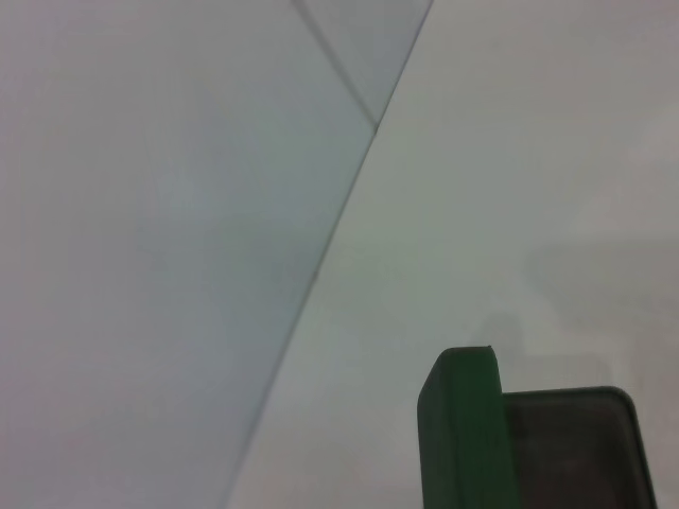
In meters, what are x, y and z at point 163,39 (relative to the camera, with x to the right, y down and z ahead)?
(-0.094, -0.122, 0.364)

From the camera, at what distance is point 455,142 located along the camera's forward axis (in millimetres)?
492

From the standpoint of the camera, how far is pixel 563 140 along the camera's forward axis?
1.458ft

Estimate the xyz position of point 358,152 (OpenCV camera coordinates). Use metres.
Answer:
(0.020, -0.084, 0.515)

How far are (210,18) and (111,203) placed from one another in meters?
0.127

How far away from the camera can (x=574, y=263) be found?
39.4 cm

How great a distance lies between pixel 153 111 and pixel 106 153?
37 mm

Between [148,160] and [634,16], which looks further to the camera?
[634,16]

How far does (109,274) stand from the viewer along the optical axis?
1.170 feet

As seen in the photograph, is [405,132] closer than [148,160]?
No

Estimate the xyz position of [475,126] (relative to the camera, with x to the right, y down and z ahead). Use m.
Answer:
(0.108, -0.099, 0.491)

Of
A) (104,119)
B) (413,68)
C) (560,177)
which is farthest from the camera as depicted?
(413,68)

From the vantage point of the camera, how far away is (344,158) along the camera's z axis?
19.80 inches

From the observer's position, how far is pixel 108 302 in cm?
35.9

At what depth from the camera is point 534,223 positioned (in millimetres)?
422

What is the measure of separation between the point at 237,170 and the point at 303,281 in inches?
4.15

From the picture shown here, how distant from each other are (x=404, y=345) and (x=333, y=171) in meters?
0.150

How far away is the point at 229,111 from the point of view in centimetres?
40.8

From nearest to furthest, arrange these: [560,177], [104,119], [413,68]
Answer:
1. [104,119]
2. [560,177]
3. [413,68]

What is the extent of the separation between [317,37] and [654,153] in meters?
0.236

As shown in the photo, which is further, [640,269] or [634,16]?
[634,16]

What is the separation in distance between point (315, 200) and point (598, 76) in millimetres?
218

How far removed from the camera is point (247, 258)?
0.434m
